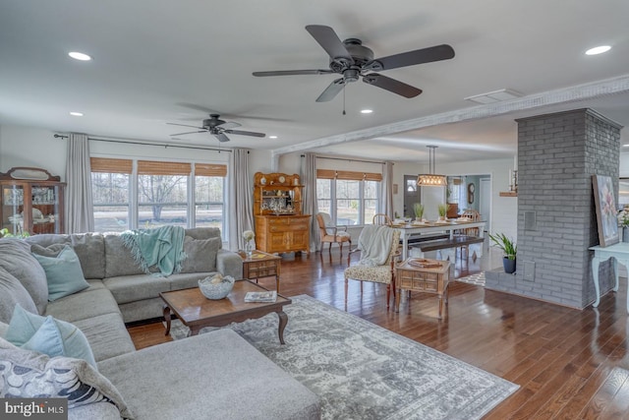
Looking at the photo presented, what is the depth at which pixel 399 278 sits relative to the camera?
3928 mm

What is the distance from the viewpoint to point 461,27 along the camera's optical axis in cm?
218

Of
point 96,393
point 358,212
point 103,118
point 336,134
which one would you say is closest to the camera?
point 96,393

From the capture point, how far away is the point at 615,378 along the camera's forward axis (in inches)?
101

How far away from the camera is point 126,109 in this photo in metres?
4.22

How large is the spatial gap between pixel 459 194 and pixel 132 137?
1022 cm

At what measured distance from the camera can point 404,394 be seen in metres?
2.32

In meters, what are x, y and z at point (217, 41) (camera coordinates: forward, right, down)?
(2.42, -0.68, -1.19)

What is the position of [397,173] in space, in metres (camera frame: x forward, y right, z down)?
(10.44, 2.53, -1.11)

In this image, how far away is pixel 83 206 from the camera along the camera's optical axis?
570cm

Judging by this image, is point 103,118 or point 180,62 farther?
point 103,118

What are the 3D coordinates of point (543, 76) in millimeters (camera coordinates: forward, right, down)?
(3002, 2013, -1172)

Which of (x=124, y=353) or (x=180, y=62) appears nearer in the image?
(x=124, y=353)

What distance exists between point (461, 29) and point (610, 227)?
3.93 m

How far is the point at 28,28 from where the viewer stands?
220 cm

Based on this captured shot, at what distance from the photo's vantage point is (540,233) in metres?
4.48

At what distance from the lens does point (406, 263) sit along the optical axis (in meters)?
4.10

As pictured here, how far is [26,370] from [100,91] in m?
3.26

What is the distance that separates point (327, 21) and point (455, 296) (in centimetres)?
385

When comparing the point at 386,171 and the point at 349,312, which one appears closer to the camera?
the point at 349,312

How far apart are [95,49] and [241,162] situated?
4.82 m

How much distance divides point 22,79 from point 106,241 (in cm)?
176

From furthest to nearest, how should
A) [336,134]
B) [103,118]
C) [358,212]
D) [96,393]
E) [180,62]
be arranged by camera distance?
[358,212] > [336,134] > [103,118] > [180,62] > [96,393]
